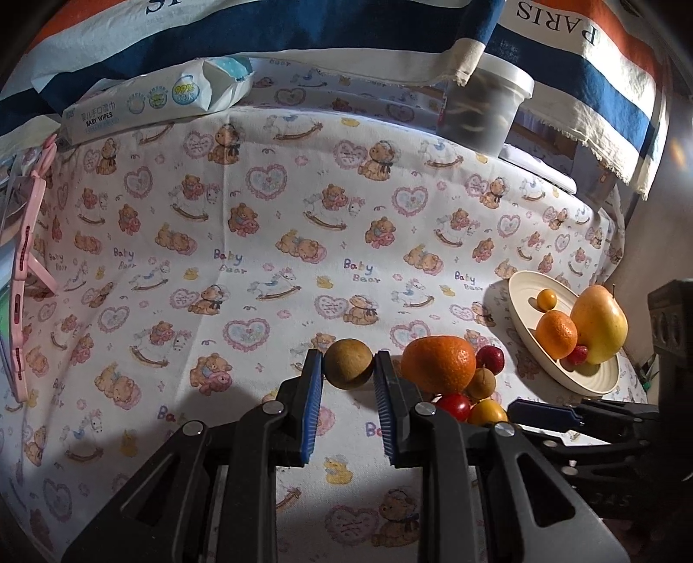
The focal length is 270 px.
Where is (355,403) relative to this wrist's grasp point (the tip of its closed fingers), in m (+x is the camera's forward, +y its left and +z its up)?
(0.032, -0.007, -0.040)

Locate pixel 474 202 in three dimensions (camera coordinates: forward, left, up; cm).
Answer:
(24.4, -13.5, 9.1)

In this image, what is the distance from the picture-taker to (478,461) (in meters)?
0.063

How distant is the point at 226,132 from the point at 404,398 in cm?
22.5

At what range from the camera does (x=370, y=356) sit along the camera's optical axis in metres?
0.116

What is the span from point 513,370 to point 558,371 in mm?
46

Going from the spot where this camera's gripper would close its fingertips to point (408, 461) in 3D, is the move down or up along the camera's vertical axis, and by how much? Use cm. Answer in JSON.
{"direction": "down", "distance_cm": 1.7}

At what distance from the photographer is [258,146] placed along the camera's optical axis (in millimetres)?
191

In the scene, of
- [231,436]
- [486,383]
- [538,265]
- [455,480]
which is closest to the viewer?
[455,480]

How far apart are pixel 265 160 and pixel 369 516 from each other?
26.3 centimetres

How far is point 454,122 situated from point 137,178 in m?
0.319

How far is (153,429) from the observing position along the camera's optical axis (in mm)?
116

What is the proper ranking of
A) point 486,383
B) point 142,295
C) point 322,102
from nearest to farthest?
point 486,383, point 142,295, point 322,102

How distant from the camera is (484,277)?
0.304m

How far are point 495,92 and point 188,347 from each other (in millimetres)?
350

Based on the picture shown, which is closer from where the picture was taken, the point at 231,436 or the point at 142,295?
the point at 231,436

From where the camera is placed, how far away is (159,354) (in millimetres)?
157

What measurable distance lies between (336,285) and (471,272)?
17.0 cm

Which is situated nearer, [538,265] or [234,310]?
[234,310]

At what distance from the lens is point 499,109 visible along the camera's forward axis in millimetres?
186

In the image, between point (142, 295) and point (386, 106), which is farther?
point (386, 106)

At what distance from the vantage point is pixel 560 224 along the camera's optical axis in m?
0.271

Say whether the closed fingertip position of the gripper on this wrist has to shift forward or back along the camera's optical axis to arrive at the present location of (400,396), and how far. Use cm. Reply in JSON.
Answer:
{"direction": "back", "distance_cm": 4.4}

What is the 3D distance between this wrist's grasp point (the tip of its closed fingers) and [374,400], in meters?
0.057

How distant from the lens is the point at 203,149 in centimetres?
18.1

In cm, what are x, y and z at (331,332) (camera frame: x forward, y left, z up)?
(20.7, 1.1, -3.4)

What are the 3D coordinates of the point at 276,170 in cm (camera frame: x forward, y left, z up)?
(20.6, 5.8, 10.1)
